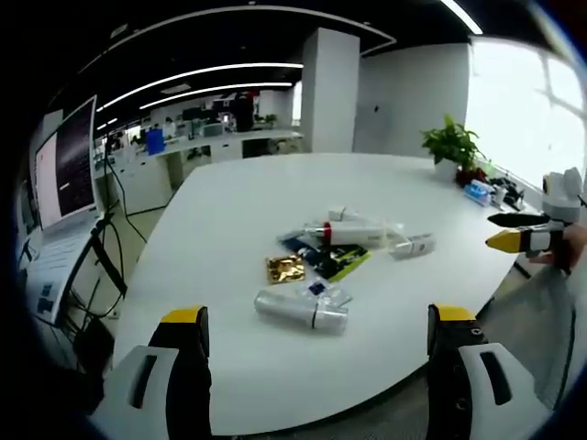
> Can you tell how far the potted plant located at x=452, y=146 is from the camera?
752 mm
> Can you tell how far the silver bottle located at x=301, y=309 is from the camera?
226 mm
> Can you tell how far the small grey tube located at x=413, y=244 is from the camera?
349 mm
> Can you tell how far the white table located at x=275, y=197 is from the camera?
572 mm
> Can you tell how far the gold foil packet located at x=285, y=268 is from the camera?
324 mm
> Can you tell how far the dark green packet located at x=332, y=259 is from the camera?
344 mm
